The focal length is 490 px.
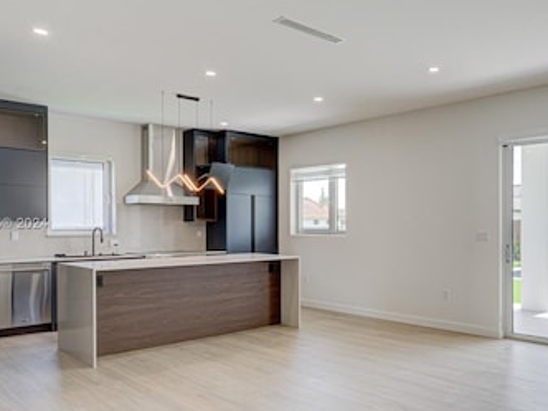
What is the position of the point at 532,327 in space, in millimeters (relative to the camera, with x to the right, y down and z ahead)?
(3063, 1452, 5348)

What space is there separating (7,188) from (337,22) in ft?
16.0

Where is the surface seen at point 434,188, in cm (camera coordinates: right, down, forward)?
(211, -22, 618)

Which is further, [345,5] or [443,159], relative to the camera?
[443,159]

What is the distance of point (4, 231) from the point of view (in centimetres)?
708

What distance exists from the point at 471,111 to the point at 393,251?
2174mm

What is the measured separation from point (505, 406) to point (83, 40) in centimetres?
444

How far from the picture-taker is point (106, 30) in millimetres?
4222

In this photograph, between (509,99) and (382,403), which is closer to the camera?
(382,403)

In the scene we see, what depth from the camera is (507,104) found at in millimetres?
5397

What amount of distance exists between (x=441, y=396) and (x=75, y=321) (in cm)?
375

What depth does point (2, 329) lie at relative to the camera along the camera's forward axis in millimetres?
6533

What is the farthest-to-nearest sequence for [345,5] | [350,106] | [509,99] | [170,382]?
[350,106]
[509,99]
[170,382]
[345,5]

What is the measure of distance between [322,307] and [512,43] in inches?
203

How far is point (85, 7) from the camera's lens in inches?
149

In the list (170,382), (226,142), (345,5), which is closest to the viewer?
(345,5)

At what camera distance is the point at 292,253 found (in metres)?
8.56

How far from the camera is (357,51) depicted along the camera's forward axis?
14.2 ft

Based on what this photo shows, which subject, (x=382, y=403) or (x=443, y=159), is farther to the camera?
(x=443, y=159)

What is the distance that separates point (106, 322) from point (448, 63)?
4.26 m

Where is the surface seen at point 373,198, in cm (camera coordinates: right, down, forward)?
(148, -10, 706)

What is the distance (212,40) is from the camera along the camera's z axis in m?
4.29

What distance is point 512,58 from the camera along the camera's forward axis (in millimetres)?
4245
